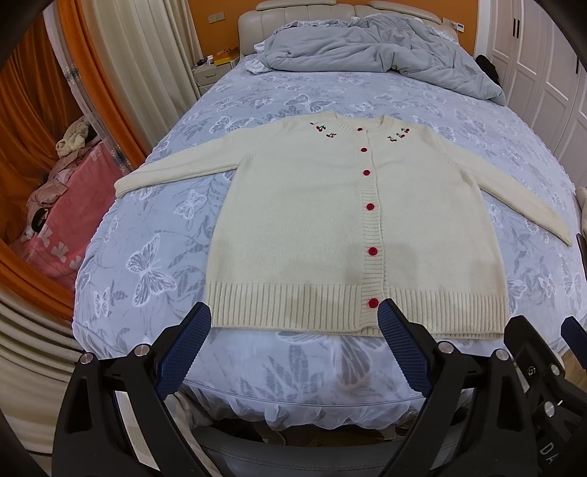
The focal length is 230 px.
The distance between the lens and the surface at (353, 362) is 23.8 cm.
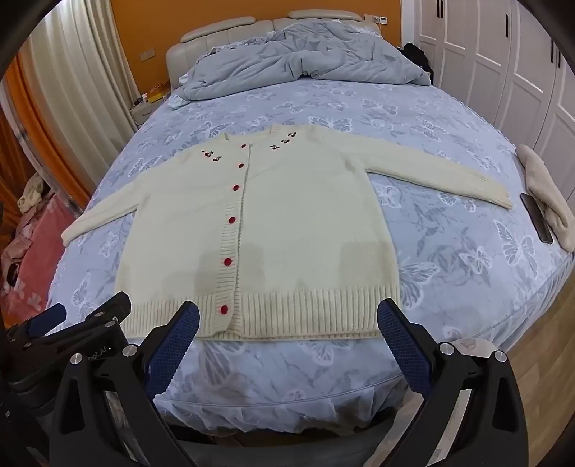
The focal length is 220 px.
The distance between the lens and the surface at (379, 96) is 72.9 cm.
